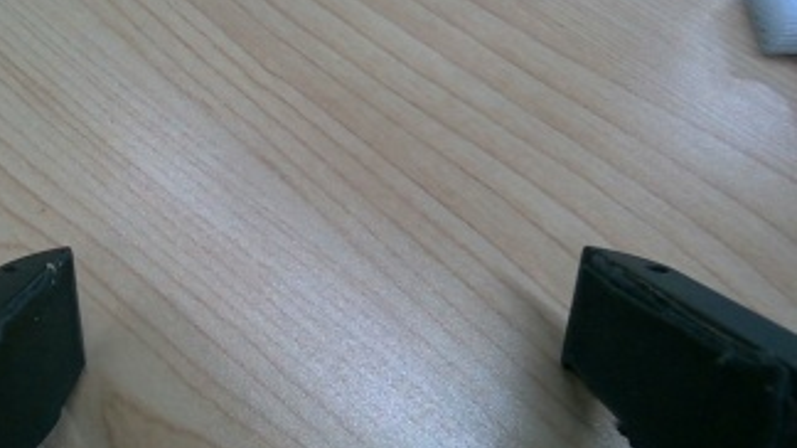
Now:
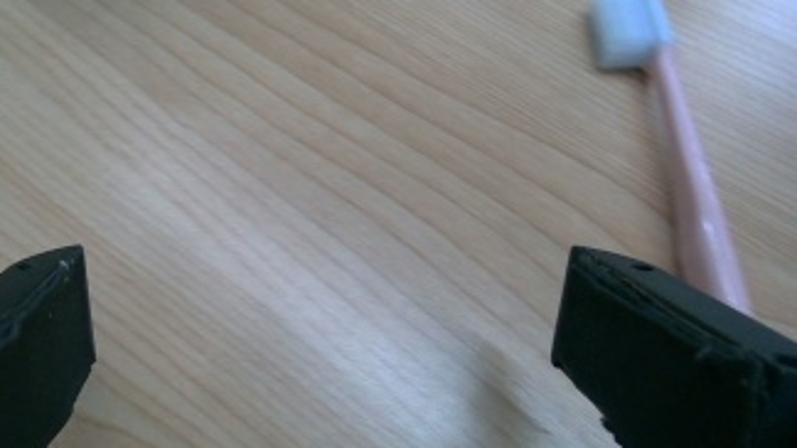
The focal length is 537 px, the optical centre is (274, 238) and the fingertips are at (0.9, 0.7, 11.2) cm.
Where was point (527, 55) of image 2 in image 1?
[677, 32]
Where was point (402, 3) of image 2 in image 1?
out of view
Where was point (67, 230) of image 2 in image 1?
[130, 183]
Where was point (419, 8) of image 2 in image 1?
out of view
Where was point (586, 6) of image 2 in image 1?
out of view
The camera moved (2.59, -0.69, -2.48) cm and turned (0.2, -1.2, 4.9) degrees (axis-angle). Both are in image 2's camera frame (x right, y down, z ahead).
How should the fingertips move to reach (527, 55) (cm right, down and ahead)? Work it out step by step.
Match in image 1: (677, 32)
Lens distortion: small
With the camera's turn undone = (677, 32) rotated by (-0.2, 1.2, -4.9) degrees = (675, -4)
Parallax in x = 675 - 527 = 148 px
Pixels from centre = 675 - 274 = 401 px
Depth = (focal length · move right - pixels from centre · move ahead) / parallax = (537 · 2.59 - 401 · (-2.48)) / 148 = (1390.83 - (-994.48)) / 148 = 2385.31 / 148 = 16.1 cm
Right of the camera = (x - centre x) · depth / focal length = (527 - 274) · 16.1 / 537 = 7.6 cm
Down from the camera = (y - centre y) · depth / focal length = (55 - 238) · 16.1 / 537 = -5.5 cm
Offset = (right, down, depth) - fingertips = (7.6, -5.5, 16.1) - (0.9, 0.7, 11.2) = (6.7, -6.2, 4.9) cm
Between the fingers? no
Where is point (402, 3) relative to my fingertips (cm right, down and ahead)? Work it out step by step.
Match in image 1: out of view, so can't triangulate
Depth ≈ 17.4 cm
Right of the camera = (x - centre x) · depth / focal length = (402 - 274) · 17.4 / 537 = 4.1 cm
Down from the camera = (y - centre y) · depth / focal length = (3 - 238) · 17.4 / 537 = -7.6 cm
Offset = (right, down, depth) - fingertips = (4.1, -7.6, 17.4) - (0.9, 0.7, 11.2) = (3.2, -8.3, 6.2) cm
Between the fingers? no
